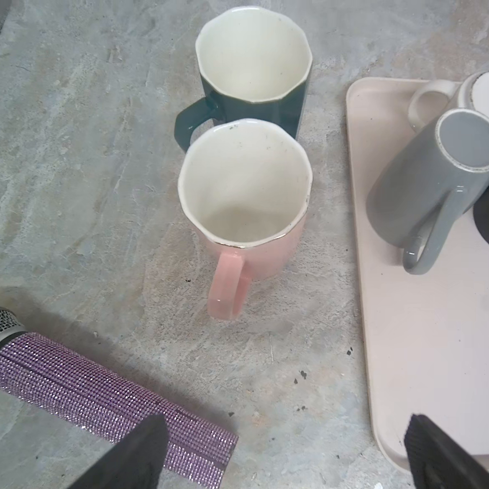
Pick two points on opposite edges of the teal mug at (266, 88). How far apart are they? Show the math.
Actual size ≈ 7.5 cm
Edges: (200, 74), (304, 97)
Size in pixels = √((304 − 200)² + (97 − 74)²) = 107 px
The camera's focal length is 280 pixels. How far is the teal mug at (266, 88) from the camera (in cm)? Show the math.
Distance = focal length × actual size / size in pixels = 280 × 7.5 / 107 = 19.6 cm
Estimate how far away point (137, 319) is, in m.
0.255
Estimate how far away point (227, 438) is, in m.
0.212
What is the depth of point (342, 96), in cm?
34.1
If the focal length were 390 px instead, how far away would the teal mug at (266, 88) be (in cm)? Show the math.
Distance = focal length × actual size / size in pixels = 390 × 7.5 / 107 = 27.3 cm
